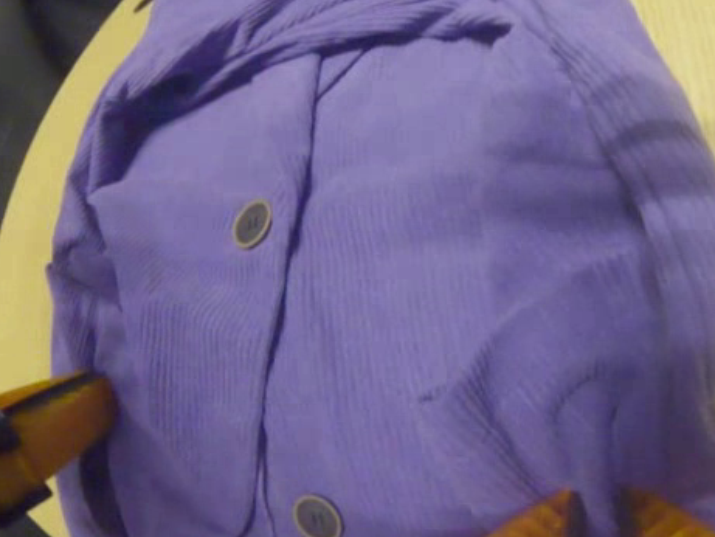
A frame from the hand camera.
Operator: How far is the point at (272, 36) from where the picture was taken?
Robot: 22.4 centimetres
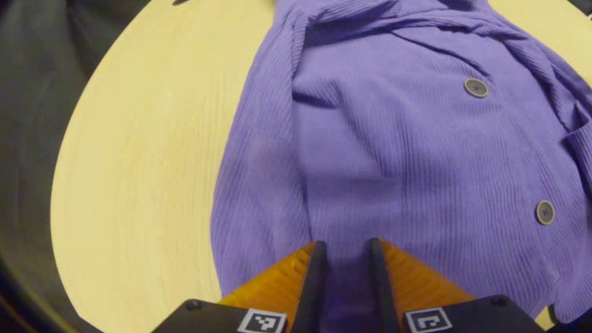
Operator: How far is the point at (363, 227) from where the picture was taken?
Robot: 15.7 centimetres
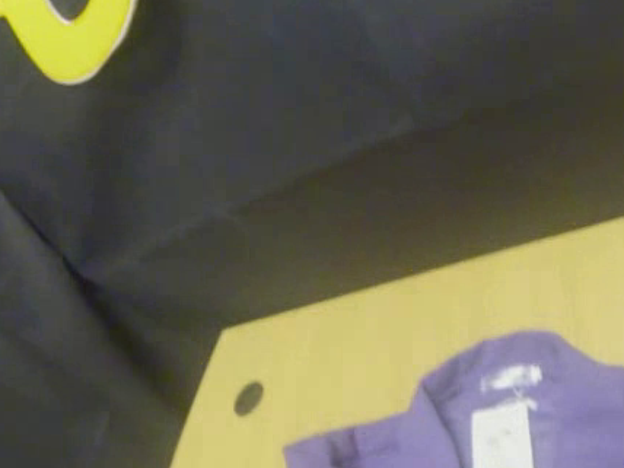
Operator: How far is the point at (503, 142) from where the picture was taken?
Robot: 39.9 centimetres
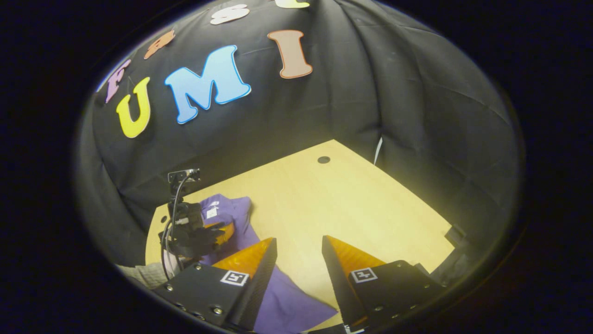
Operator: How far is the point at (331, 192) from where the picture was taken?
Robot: 45.2 centimetres
